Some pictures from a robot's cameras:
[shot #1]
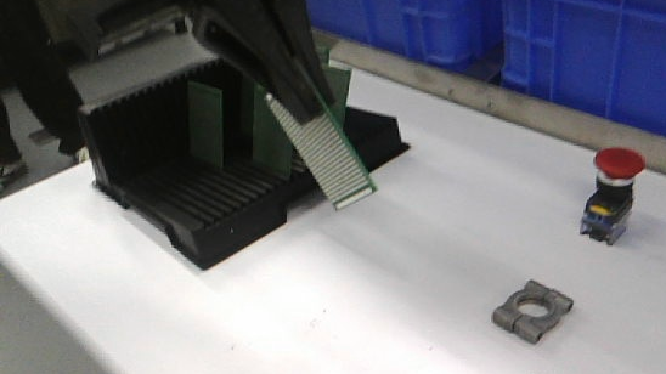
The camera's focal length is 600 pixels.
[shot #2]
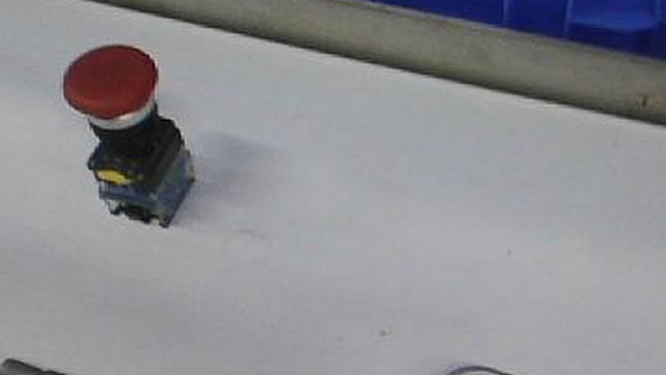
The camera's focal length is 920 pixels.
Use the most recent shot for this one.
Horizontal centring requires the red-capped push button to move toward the right.
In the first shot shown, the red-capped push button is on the right.
